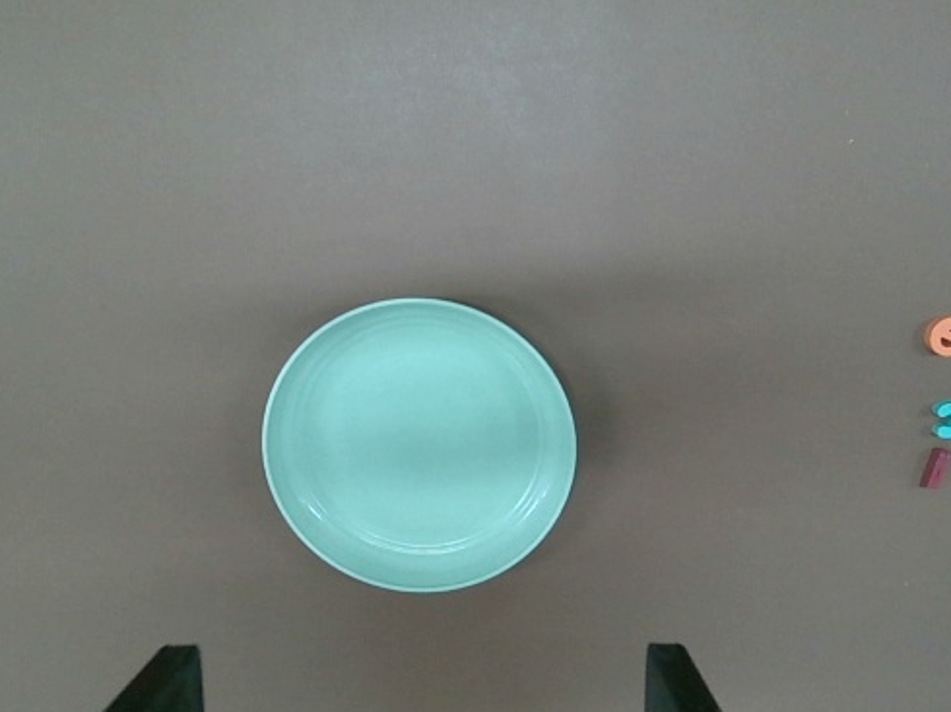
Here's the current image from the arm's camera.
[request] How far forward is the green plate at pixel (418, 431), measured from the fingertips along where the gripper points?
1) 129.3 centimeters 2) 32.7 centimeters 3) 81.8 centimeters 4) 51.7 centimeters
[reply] 2
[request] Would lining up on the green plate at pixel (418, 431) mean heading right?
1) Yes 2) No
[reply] 2
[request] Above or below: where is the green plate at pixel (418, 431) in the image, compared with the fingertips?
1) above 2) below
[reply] 1
